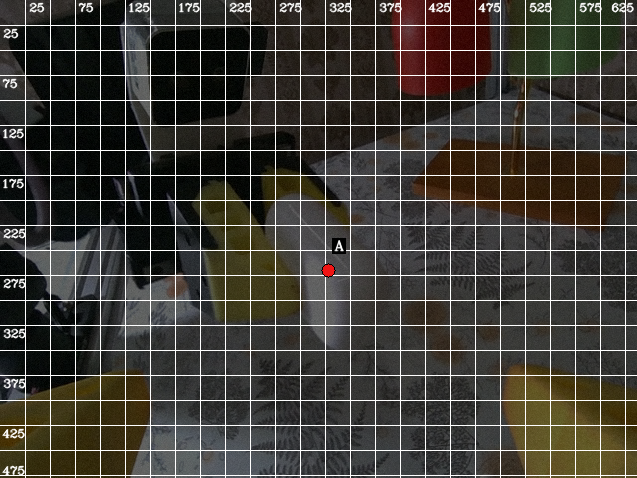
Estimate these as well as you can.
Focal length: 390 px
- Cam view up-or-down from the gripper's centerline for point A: up
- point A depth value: 5 in
